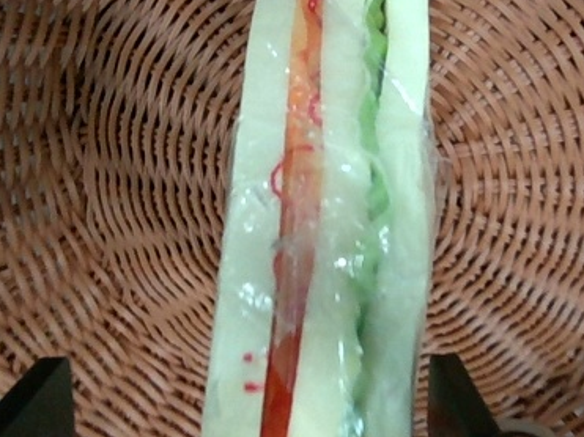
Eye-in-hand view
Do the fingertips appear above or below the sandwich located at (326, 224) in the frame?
Below
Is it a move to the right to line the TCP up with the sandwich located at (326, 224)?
Yes
